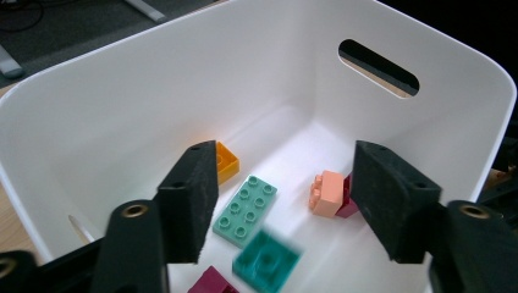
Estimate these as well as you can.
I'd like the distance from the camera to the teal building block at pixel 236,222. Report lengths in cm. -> 22.6
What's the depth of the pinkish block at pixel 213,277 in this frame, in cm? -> 19.0
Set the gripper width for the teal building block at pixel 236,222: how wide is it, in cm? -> 2.9
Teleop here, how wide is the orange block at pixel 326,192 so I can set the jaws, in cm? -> 2.7
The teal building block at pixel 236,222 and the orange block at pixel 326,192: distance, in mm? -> 83
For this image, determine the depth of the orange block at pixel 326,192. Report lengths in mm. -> 233
